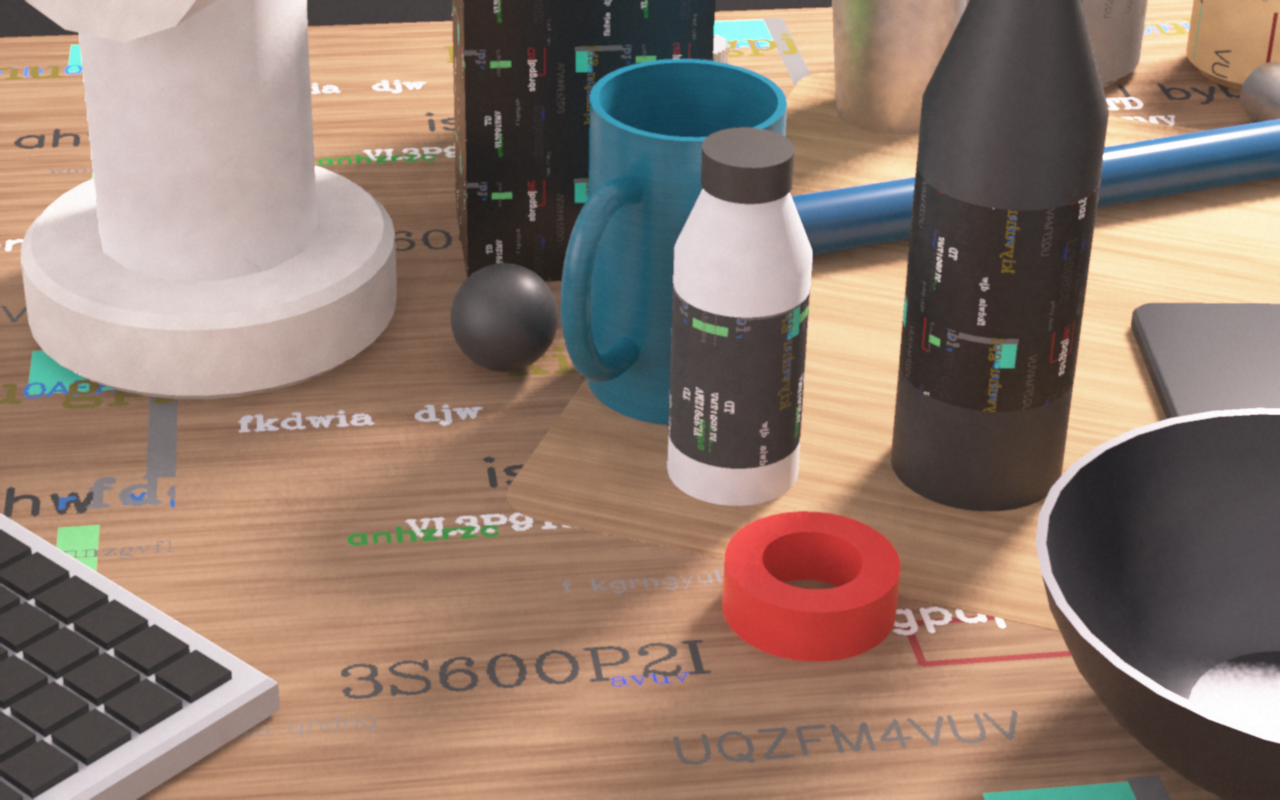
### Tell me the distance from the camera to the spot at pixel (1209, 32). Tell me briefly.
About 114.5 cm.

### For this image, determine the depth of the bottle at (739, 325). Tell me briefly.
Maybe 80.9 cm.

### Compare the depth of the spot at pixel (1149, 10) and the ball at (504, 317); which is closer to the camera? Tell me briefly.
The ball at (504, 317) is nearer.

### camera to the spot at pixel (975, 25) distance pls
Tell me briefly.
Somewhere near 77.6 cm.

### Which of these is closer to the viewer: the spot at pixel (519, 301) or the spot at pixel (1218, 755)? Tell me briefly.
The spot at pixel (1218, 755) is in front.

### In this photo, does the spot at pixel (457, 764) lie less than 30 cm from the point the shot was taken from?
No

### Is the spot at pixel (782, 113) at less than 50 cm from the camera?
No

